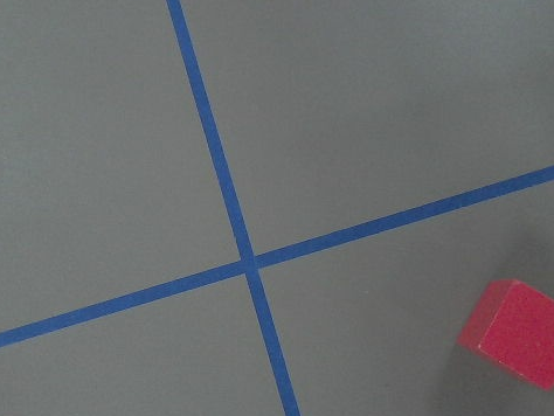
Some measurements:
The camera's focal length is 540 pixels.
sensor-to-spot at pixel <450, 407> distance: 37.9 cm.
sensor-to-spot at pixel <466, 75> distance: 41.2 cm.
sensor-to-spot at pixel <365, 328> distance: 38.9 cm.
sensor-to-spot at pixel <524, 304> distance: 34.0 cm.
sensor-to-spot at pixel <227, 110> distance: 41.4 cm.
sensor-to-spot at pixel <11, 122> distance: 41.9 cm.
the spot at pixel <541, 181> depth: 39.8 cm.
3D distance between the spot at pixel <365, 328> and the spot at pixel <541, 181>: 16.9 cm.
